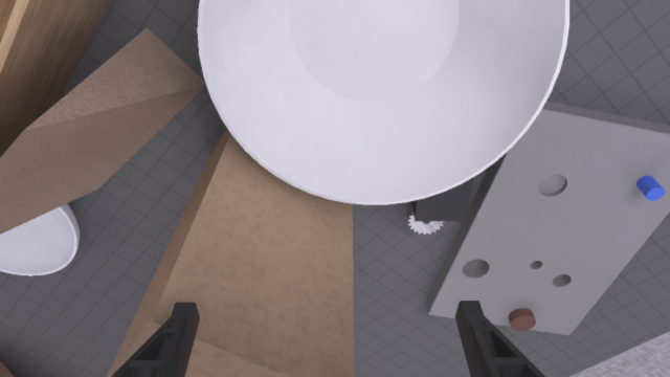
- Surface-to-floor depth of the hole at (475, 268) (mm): 10 millimeters
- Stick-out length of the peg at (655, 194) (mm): 13 millimeters
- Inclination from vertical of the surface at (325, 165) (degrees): 25°
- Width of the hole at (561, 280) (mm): 14 millimeters
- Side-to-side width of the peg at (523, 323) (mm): 19 millimeters
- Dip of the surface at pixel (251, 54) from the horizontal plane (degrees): 57°
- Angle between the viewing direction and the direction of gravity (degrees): 36°
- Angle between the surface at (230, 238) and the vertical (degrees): 0°
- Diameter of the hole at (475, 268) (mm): 20 millimeters
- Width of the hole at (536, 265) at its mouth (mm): 9 millimeters
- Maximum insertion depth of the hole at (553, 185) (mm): 3 millimeters
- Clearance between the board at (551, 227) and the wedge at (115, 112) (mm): 184 millimeters
